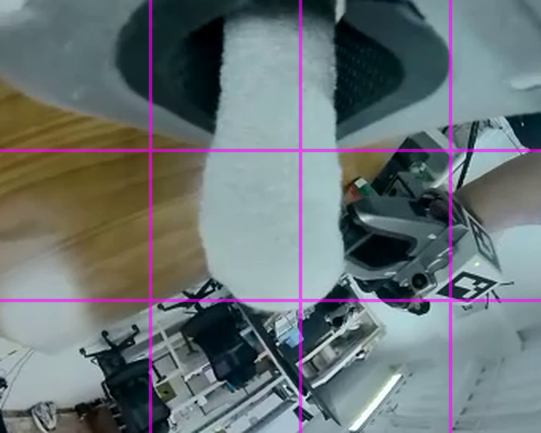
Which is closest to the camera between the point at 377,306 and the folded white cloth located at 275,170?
The folded white cloth located at 275,170

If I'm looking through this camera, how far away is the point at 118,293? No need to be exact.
Approximately 0.4 m

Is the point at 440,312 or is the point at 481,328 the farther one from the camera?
The point at 440,312

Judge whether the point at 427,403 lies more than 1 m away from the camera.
Yes

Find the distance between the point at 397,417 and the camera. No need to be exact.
Approximately 2.3 m

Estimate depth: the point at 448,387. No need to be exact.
Approximately 2.2 m

